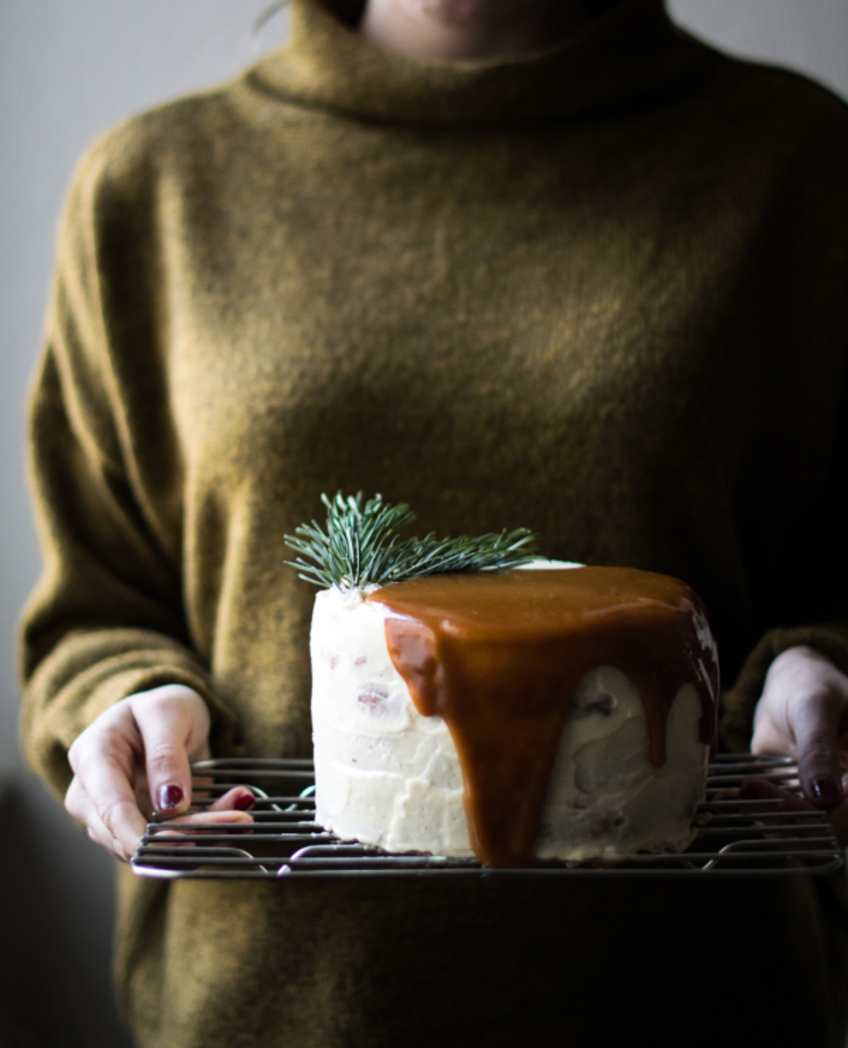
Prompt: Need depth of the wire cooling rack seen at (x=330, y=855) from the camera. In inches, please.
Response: 24.6

